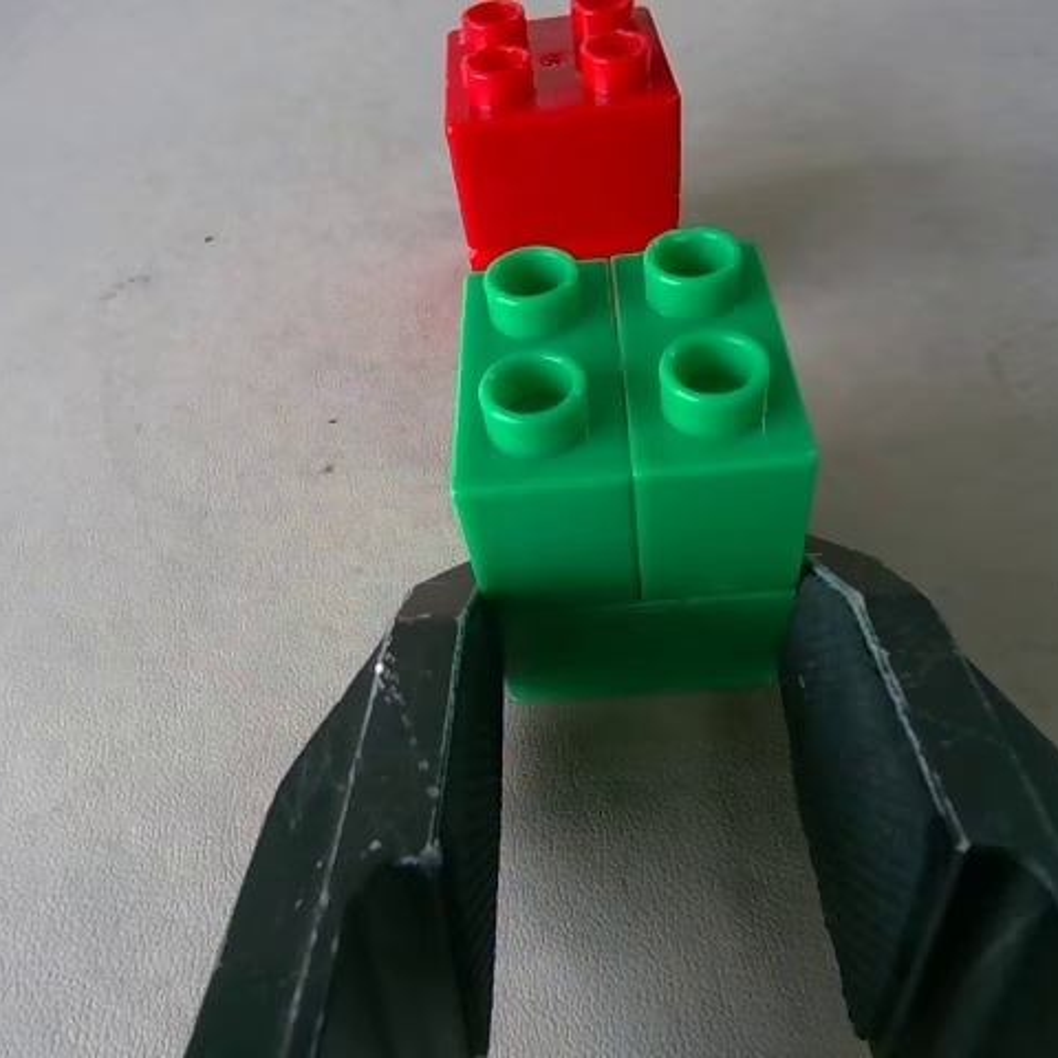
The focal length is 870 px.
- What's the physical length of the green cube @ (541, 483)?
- approximately 1.5in
